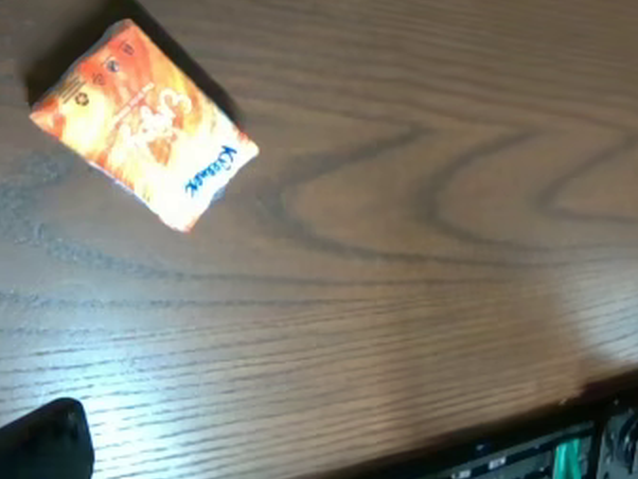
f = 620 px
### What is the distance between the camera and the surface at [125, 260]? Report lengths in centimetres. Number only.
28.5

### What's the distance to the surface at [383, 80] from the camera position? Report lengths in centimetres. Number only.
32.3

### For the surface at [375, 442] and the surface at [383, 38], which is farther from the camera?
surface at [375, 442]

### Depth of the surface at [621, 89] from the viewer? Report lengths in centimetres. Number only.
41.0

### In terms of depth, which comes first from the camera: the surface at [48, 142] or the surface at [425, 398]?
surface at [48, 142]

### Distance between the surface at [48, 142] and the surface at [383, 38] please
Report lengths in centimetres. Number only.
16.8

